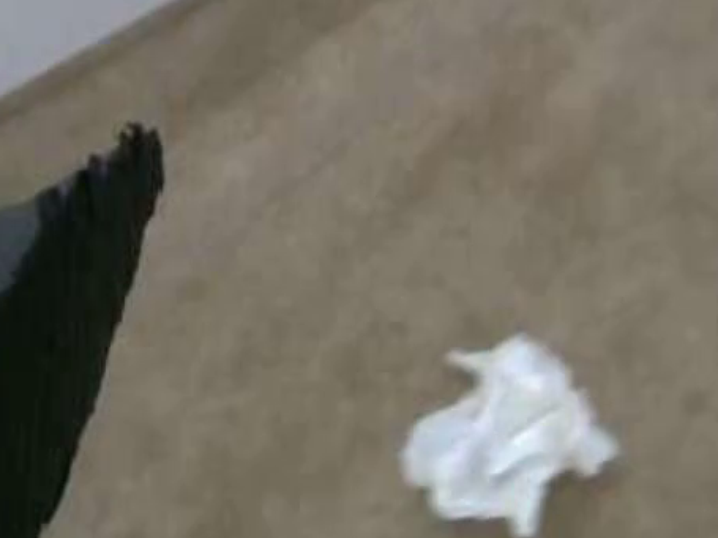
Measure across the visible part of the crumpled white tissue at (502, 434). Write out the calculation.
Real span: about 10.2 cm
Edge pixels: (428, 504), (570, 370)
Span in the image = sqrt((570 - 428)^2 + (504 - 370)^2) = 195 px
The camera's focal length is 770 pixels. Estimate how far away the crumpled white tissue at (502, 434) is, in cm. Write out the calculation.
Distance from the camera = focal length * real span / span in the image = 770 * 10.2 / 195 = 40.3 cm
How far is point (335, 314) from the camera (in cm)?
50.6
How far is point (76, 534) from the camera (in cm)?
40.9
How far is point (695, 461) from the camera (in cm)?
42.6
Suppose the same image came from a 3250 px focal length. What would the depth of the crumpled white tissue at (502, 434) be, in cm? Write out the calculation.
Distance from the camera = focal length * real span / span in the image = 3250 * 10.2 / 195 = 170.0 cm
